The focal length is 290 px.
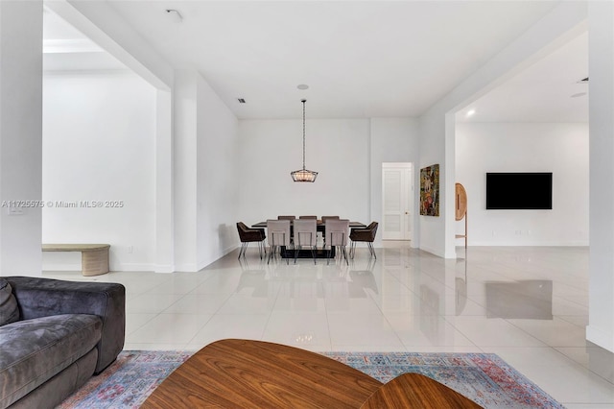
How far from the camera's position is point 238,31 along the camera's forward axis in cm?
372

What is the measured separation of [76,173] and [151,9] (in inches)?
125

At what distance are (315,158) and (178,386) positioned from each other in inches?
281

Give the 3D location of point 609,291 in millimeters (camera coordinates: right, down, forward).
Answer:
(2453, 704, 2312)

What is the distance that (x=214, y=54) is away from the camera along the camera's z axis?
14.3ft

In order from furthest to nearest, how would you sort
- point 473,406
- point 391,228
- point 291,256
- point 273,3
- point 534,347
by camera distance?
point 391,228 → point 291,256 → point 273,3 → point 534,347 → point 473,406

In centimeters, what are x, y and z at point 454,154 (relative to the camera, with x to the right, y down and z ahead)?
(312, -107, 605)

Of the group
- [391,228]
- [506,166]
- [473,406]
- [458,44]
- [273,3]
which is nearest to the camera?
[473,406]

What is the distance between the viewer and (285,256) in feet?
20.5

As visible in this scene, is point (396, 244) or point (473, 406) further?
point (396, 244)

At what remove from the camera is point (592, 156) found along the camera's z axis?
8.32 ft

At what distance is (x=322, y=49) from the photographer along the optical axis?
13.7 ft

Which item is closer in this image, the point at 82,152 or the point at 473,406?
the point at 473,406

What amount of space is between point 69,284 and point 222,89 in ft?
15.6

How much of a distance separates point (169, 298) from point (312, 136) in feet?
18.6

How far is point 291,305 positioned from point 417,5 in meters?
3.68

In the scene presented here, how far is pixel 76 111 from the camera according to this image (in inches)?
193

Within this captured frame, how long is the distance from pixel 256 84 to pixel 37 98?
11.8ft

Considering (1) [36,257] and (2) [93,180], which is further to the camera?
(2) [93,180]

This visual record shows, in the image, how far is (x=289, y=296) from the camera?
3.54 metres

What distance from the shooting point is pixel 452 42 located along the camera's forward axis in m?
4.01

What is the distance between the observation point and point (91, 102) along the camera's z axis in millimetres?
4910

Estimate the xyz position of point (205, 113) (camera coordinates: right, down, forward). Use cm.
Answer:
(-190, -170, 535)
